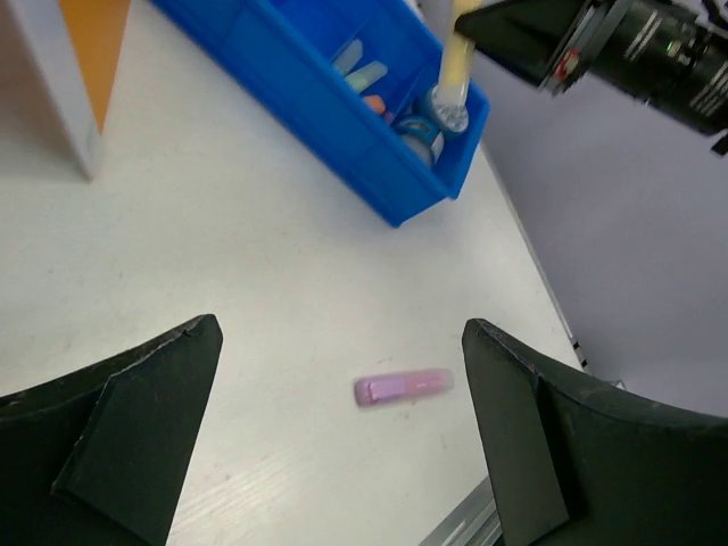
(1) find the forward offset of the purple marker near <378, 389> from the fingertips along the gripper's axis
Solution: about 9.2 cm
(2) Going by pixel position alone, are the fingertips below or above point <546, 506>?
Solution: above
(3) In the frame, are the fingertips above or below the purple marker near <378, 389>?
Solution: above
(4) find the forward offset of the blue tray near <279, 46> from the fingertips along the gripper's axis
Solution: about 31.2 cm
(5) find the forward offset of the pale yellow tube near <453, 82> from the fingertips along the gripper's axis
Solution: about 26.0 cm
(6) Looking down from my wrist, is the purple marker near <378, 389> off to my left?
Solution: no
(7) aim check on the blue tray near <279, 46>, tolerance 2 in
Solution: no
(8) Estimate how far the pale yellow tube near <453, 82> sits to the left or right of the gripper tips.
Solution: right 8.1 cm
